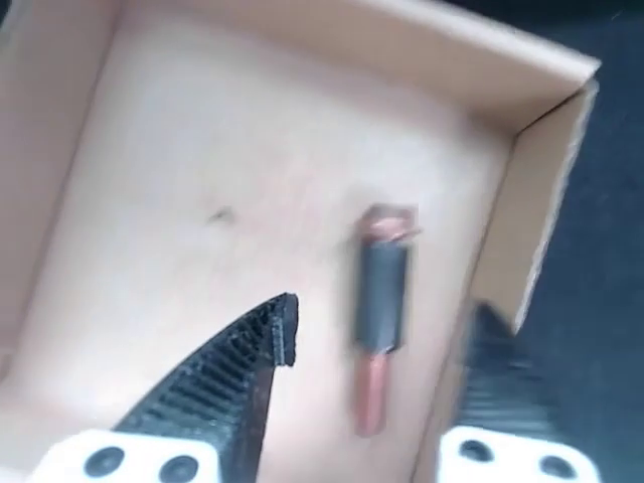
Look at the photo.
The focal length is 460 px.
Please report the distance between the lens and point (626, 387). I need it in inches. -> 6.6 in
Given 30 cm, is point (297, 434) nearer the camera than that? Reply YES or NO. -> YES
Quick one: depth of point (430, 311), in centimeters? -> 17.2 cm
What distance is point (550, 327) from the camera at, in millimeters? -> 168 mm
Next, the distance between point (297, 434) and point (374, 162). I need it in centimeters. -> 10.5 cm
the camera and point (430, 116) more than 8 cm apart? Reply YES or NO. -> YES
